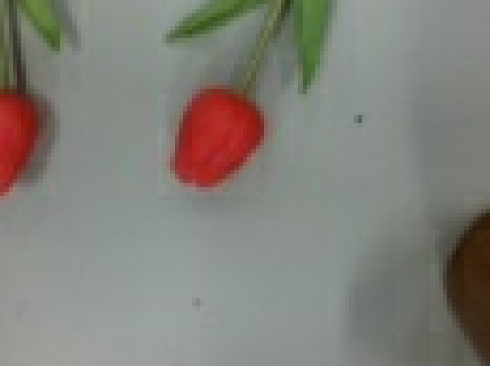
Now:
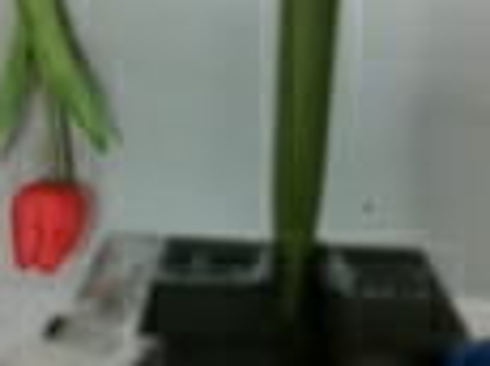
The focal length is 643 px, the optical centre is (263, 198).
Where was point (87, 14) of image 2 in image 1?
out of view
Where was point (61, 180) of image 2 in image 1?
[9, 88]
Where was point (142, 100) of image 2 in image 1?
out of view
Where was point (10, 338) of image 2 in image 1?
out of view
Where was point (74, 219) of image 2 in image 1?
[24, 131]
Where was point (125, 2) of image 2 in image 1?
out of view
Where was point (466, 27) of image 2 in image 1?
out of view
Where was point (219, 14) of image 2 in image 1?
out of view
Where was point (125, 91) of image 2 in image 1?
out of view
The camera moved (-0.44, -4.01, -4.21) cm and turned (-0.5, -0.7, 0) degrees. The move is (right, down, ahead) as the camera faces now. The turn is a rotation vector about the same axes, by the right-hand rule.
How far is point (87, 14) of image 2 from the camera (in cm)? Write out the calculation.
In image 1: out of view, so can't triangulate
Estimated depth ≈ 30.2 cm
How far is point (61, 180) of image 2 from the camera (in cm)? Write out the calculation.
In image 1: (9, 88)
Lens distortion: small
With the camera's turn undone = (9, 88) rotated by (0.5, 0.7, 0) degrees = (18, 83)
Disparity in y = 83 − 180 = -97 px
Pixels from centre = 83 − 198 = -115 px
Depth = (focal length × move down − pixels from centre × move ahead) / disparity = (643 × (-4.01) − (-115) × (-4.21)) / (-97) = (-2578.43 − 484.15) / (-97) = -3062.58 / (-97) = 31.6 cm
